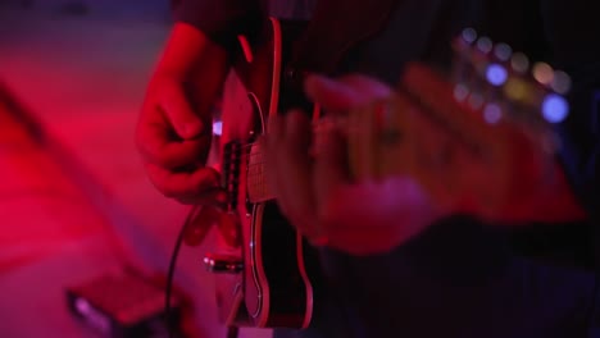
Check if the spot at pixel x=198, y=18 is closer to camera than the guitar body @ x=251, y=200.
nope
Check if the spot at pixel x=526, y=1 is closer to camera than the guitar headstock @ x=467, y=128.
nope
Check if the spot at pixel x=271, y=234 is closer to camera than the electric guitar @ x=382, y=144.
nope
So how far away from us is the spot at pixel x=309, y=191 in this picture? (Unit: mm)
808
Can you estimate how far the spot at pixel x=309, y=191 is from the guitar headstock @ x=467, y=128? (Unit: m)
0.19
